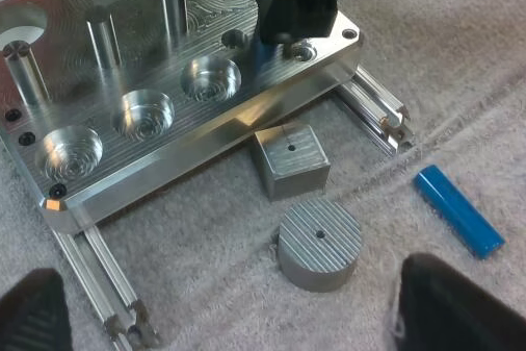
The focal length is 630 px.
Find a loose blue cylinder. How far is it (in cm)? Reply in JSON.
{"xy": [455, 210], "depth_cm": 40.4}
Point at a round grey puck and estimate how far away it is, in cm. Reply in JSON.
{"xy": [318, 240], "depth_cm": 37.9}
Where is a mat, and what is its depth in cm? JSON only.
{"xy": [484, 7], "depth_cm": 53.2}
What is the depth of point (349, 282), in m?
0.39
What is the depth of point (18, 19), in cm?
47.7
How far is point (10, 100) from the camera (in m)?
0.41
